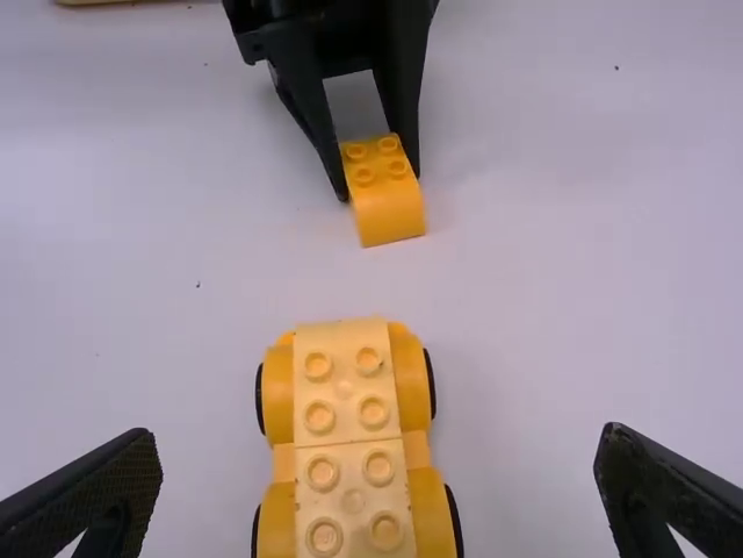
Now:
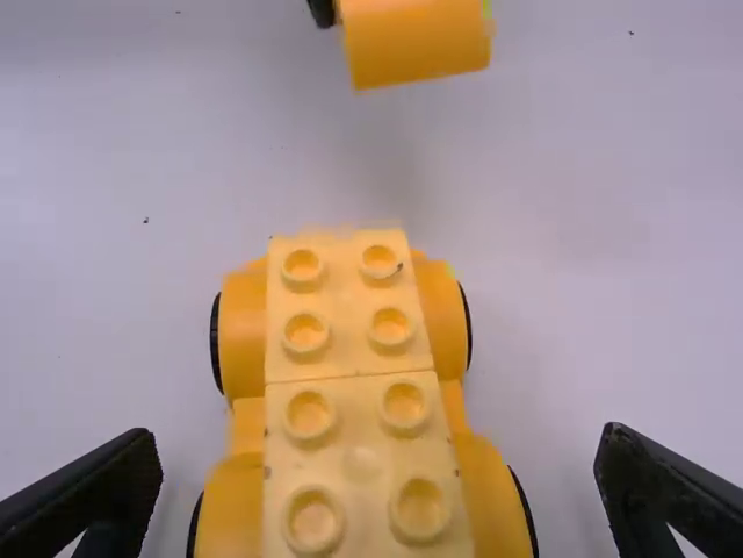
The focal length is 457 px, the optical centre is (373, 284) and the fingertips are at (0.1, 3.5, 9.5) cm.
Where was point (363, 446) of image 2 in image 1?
[354, 491]
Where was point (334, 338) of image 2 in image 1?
[337, 418]
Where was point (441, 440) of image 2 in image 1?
[401, 485]
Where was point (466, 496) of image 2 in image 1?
[415, 521]
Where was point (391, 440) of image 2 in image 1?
[370, 487]
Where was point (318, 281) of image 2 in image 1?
[327, 375]
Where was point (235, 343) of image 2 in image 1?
[273, 405]
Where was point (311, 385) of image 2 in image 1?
[323, 450]
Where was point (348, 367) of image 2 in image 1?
[346, 437]
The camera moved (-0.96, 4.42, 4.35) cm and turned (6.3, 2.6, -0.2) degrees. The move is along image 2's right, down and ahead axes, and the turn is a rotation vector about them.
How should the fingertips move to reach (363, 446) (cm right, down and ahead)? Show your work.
Match in image 1: (354, 491)
Lens distortion: small
Corrected for the turn = (354, 491) rotated by (-6.3, -2.6, 0.2) degrees = (331, 556)
Disparity in y = 556 - 446 = 110 px
Pixels from centre = 556 - 284 = 272 px
Depth = (focal length · move down - pixels from centre · move ahead) / disparity = (457 · 4.42 - 272 · 4.35) / 110 = (2019.94 - 1183.2) / 110 = 836.74 / 110 = 7.6 cm
Right of the camera = (x - centre x) · depth / focal length = (363 - 373) · 7.6 / 457 = -0.2 cm
Down from the camera = (y - centre y) · depth / focal length = (446 - 284) · 7.6 / 457 = 2.7 cm
Offset = (right, down, depth) - fingertips = (-0.2, 2.7, 7.6) - (0.1, 3.5, 9.5) = (-0.3, -0.8, -1.9) cm
Between the fingers? maybe
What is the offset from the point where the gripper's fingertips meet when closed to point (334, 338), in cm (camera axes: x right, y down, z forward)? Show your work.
Match in image 1: (337, 418)
Lens distortion: small
Corrected for the turn = (337, 418) rotated by (-6.3, -2.6, 0.2) degrees = (314, 475)
Disparity in y = 475 - 338 = 137 px
Pixels from centre = 475 - 284 = 191 px
Depth = (focal length · move down - pixels from centre · move ahead) / disparity = (457 · 4.42 - 191 · 4.35) / 137 = (2019.94 - 830.85) / 137 = 1189.09 / 137 = 8.7 cm
Right of the camera = (x - centre x) · depth / focal length = (334 - 373) · 8.7 / 457 = -0.7 cm
Down from the camera = (y - centre y) · depth / focal length = (338 - 284) · 8.7 / 457 = 1.0 cm
Offset = (right, down, depth) - fingertips = (-0.7, 1.0, 8.7) - (0.1, 3.5, 9.5) = (-0.8, -2.5, -0.8) cm
Between the fingers? no
